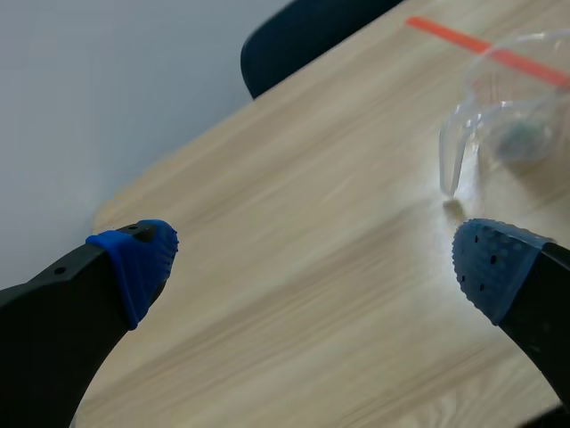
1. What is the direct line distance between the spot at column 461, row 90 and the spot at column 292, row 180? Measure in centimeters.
My estimate is 24.0 centimeters.
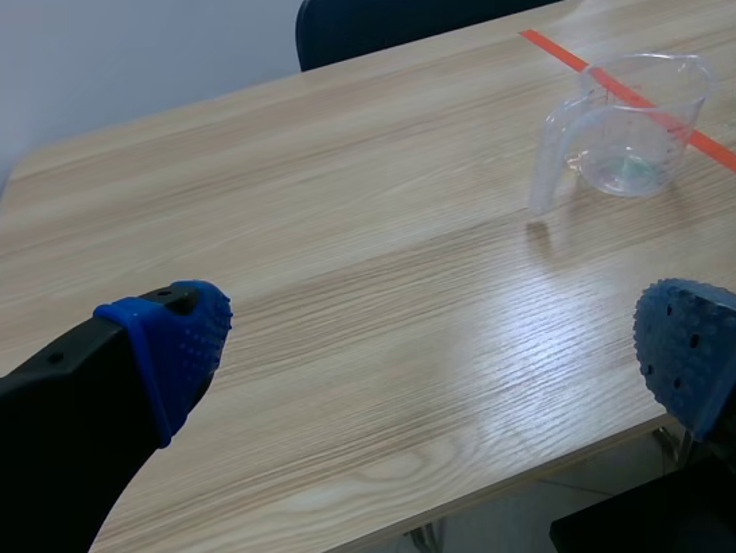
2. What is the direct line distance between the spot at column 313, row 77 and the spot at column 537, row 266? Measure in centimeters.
My estimate is 43.2 centimeters.
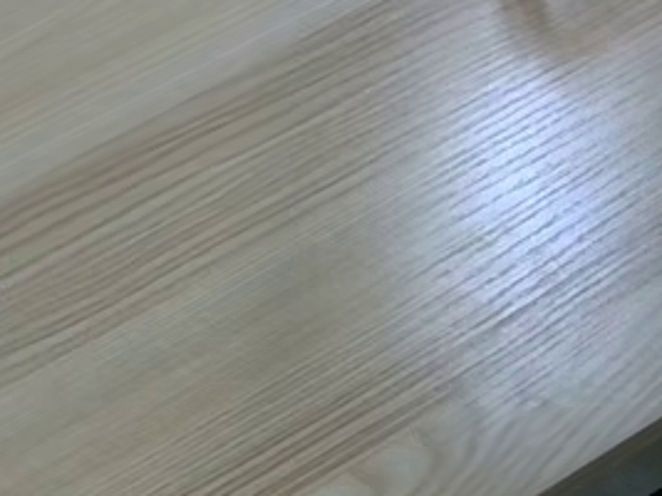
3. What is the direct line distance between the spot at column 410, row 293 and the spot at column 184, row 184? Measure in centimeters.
My estimate is 9.7 centimeters.
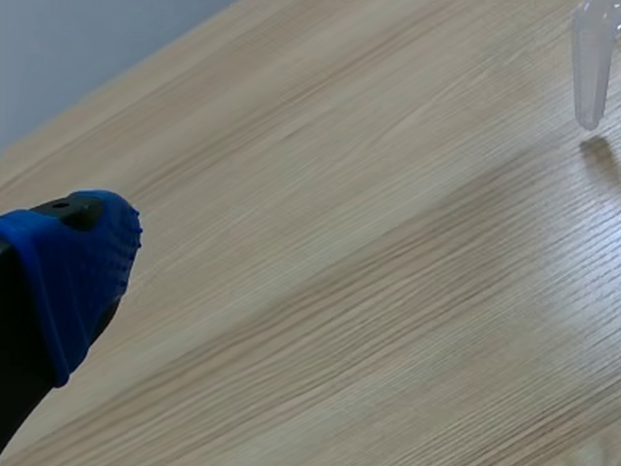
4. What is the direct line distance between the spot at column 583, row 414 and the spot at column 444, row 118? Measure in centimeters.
My estimate is 22.0 centimeters.
